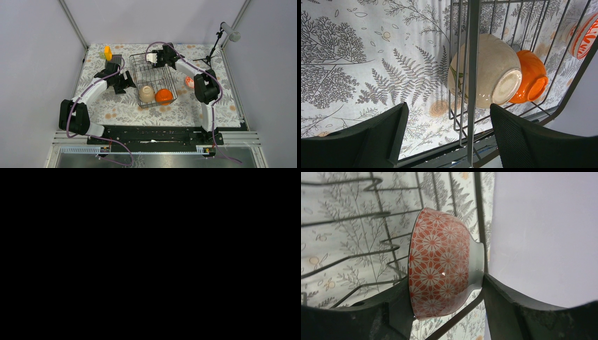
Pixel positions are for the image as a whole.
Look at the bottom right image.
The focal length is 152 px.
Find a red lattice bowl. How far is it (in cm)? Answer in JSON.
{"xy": [437, 260], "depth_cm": 10.6}
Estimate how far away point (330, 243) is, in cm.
17.5
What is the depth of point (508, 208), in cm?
36.4
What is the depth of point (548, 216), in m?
0.304
